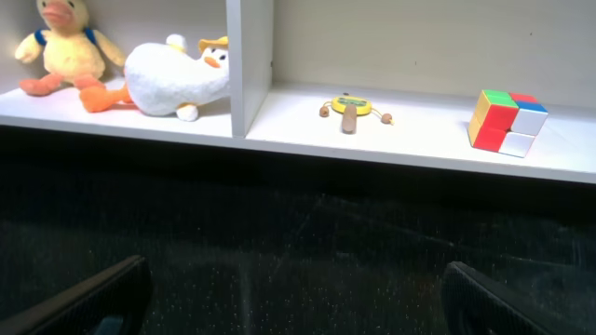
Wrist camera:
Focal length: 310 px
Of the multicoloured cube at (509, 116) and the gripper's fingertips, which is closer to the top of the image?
the multicoloured cube at (509, 116)
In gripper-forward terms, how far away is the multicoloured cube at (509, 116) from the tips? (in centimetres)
approx. 21.1cm
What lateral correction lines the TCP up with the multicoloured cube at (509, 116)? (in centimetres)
20.1cm right
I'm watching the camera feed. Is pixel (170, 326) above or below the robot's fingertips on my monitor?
below
